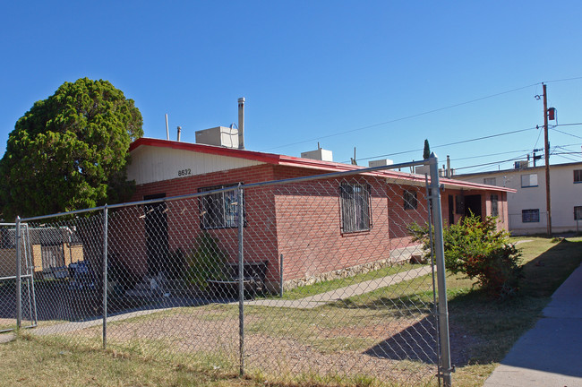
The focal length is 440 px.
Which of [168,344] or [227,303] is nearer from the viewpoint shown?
[168,344]

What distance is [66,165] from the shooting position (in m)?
10.7

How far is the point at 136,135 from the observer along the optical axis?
45.8ft

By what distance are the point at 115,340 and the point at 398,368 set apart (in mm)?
4209

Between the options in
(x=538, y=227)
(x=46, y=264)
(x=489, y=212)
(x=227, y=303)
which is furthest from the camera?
(x=538, y=227)

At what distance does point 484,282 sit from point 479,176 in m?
30.4

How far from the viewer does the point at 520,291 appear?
7613 millimetres

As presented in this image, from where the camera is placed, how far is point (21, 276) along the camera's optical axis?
746 cm

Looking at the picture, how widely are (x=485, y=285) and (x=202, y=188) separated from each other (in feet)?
23.0

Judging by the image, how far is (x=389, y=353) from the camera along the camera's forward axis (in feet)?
17.2

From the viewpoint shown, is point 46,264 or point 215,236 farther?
point 46,264

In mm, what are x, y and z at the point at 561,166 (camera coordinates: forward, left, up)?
(31375, -19517, 1968)

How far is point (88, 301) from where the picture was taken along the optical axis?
420 inches

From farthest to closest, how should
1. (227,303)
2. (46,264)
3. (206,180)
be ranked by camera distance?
(46,264), (206,180), (227,303)

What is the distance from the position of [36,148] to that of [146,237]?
3.76 meters

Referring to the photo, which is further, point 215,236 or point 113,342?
point 215,236

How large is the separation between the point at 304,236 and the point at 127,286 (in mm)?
5627

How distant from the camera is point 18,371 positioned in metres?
5.27

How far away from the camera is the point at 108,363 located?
5.31 meters

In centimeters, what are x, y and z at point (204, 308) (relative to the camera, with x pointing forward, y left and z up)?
(897, 178, -237)

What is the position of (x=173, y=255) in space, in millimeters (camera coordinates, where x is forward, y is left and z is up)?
(11750, 3177, -1679)

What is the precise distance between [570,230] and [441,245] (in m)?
33.5

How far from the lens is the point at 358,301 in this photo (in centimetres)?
862
